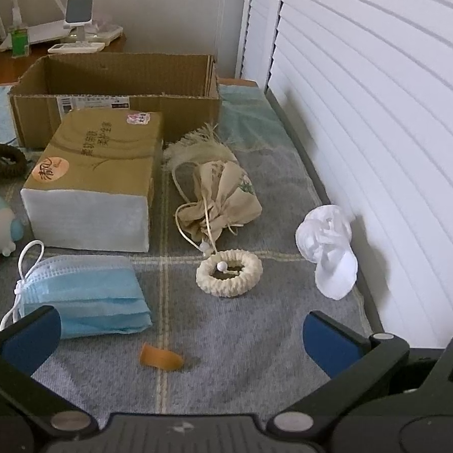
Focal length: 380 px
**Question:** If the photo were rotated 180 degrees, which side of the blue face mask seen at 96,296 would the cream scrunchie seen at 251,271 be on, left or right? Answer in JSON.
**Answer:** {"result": "left"}

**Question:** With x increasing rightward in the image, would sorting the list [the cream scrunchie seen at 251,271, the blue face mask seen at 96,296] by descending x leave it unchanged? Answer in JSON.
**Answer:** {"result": "yes"}

